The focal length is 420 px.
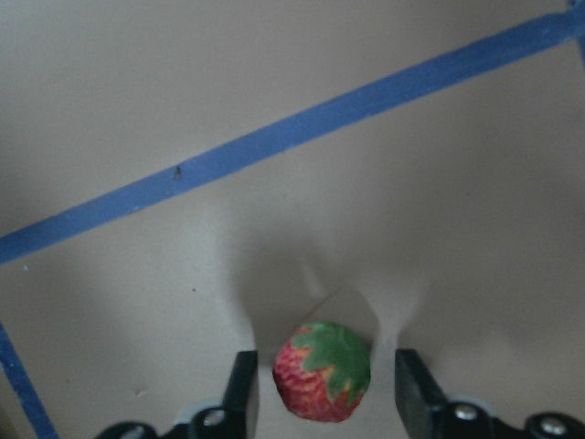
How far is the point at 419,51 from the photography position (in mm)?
132

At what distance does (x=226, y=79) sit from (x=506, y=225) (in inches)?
4.12

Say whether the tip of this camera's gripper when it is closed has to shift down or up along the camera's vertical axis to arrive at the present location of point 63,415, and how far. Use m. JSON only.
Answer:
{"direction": "down", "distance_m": 0.024}

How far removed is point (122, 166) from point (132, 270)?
0.039 meters

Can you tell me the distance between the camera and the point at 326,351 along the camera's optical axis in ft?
0.469

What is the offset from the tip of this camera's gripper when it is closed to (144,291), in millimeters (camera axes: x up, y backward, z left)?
(31, -1, 69)

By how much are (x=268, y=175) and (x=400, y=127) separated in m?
0.047

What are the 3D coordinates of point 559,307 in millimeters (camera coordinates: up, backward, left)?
(-29, -143, -90)

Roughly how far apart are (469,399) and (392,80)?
4.53 inches

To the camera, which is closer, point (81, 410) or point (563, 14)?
point (563, 14)

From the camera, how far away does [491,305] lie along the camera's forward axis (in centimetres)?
14.5

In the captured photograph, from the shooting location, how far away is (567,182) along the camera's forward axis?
0.442 ft

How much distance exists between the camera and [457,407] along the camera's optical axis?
112 mm

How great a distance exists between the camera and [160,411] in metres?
0.171

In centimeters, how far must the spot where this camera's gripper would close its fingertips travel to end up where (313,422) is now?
2.1

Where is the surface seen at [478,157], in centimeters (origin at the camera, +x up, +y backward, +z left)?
(2.0, -13.6, -5.9)

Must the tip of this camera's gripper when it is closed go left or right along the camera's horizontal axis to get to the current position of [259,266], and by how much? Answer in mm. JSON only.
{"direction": "left", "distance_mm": 25}

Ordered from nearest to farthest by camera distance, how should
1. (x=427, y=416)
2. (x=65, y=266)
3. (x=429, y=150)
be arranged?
1. (x=427, y=416)
2. (x=429, y=150)
3. (x=65, y=266)

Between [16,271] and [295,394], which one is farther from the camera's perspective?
[16,271]

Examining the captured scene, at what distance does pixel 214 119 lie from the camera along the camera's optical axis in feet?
0.474

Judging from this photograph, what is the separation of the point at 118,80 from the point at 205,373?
112 millimetres

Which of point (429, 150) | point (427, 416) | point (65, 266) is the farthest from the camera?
point (65, 266)

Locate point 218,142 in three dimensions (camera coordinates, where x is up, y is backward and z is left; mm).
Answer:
(27, -146, 26)

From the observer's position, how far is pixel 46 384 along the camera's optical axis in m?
0.175

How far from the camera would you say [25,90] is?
0.151m

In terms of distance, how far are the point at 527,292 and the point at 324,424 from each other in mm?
89

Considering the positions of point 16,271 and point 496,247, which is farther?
point 16,271
